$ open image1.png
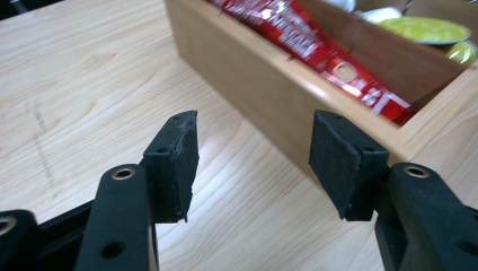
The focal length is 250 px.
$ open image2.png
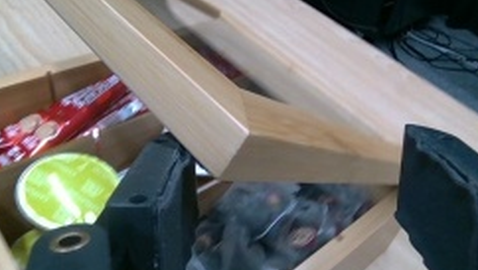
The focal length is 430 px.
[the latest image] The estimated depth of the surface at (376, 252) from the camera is 29.8 cm.
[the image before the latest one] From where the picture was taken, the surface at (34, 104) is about 23.5 cm away.
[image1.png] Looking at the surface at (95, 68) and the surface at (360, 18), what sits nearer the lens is the surface at (360, 18).
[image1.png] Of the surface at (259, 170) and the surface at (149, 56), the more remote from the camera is the surface at (149, 56).
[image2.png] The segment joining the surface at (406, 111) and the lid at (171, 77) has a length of 40.5 cm.
